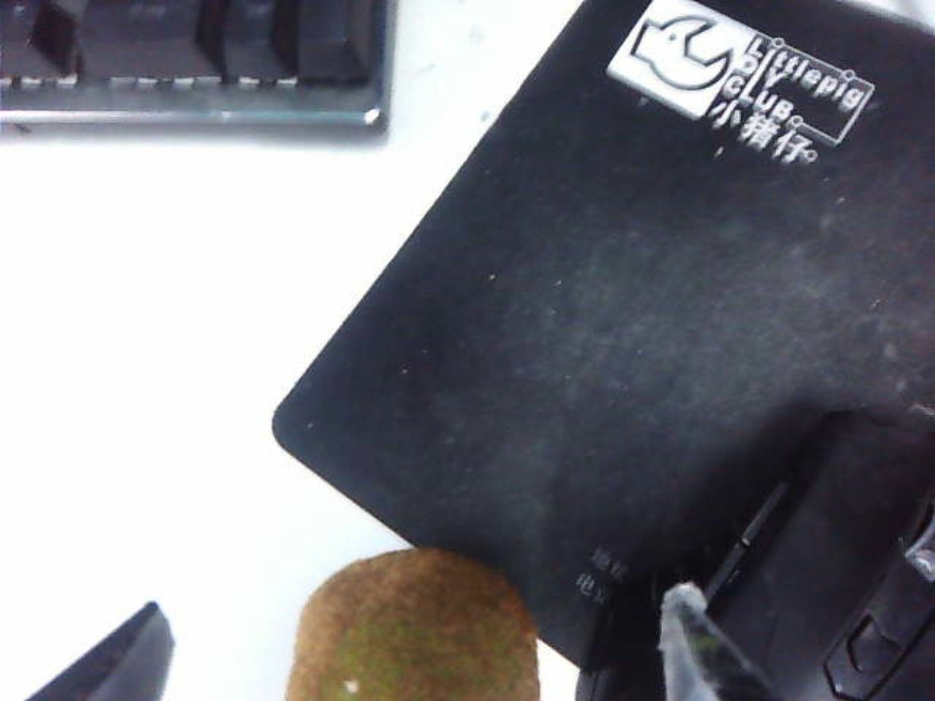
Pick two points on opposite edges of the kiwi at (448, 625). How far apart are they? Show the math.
Physical size ≈ 5.2 cm
Opposite edges: (298, 625), (533, 625)
Size in the image = 533 − 298 = 235 px
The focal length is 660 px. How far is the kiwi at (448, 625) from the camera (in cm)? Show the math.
Depth = focal length × physical size / size in the image = 660 × 5.2 / 235 = 14.6 cm
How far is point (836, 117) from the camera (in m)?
0.205
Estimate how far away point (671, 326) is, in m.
0.193
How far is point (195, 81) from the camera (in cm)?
18.0
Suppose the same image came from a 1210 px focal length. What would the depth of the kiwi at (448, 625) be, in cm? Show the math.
Depth = focal length × physical size / size in the image = 1210 × 5.2 / 235 = 26.8 cm
